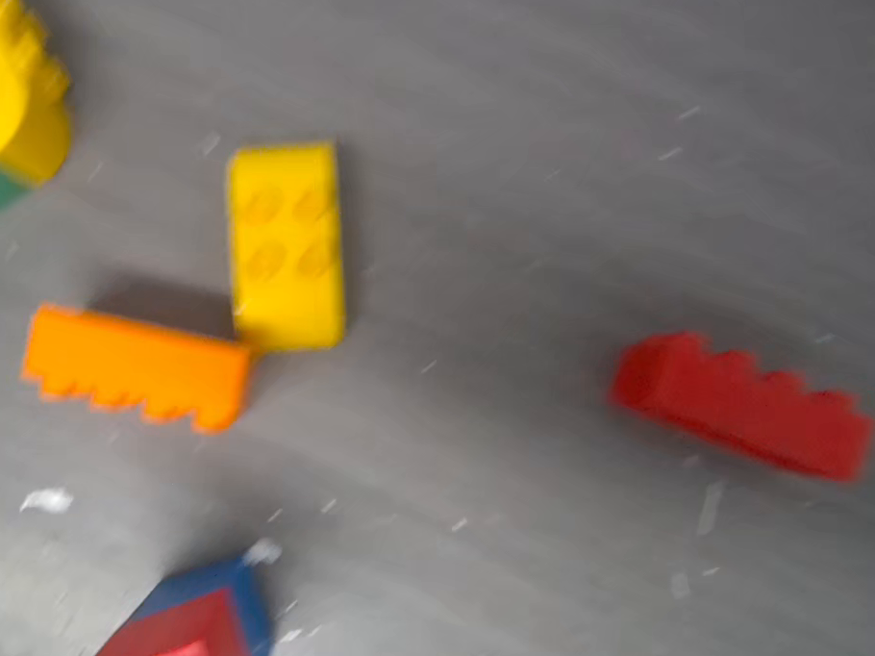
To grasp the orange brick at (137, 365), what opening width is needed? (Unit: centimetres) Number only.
2.4

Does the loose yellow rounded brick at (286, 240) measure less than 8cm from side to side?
yes

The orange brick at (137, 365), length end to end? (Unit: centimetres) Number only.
6.5

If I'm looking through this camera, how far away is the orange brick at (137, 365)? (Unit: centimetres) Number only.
18.6

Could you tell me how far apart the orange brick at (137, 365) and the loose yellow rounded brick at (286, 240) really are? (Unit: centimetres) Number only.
5.6

